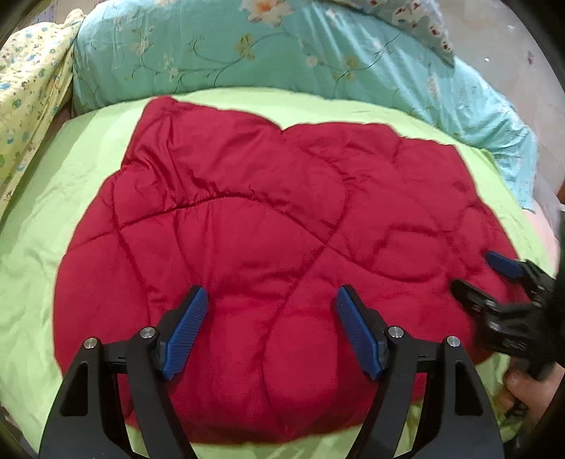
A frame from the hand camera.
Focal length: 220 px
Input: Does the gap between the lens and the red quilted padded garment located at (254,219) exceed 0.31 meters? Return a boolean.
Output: False
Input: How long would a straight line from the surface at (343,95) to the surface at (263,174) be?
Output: 0.487 meters.
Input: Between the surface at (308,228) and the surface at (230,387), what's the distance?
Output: 0.100 meters.
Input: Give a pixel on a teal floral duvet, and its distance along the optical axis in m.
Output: (247,53), 0.371 meters
